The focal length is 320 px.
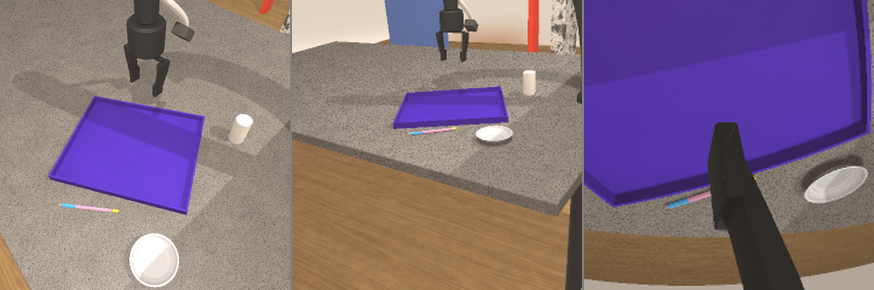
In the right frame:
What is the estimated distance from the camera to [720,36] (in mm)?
225

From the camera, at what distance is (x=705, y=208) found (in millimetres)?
446

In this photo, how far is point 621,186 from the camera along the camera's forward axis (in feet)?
1.22

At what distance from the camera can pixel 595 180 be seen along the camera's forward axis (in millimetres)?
354

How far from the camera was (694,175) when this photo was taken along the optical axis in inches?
14.48

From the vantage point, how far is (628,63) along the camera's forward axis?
0.23 m
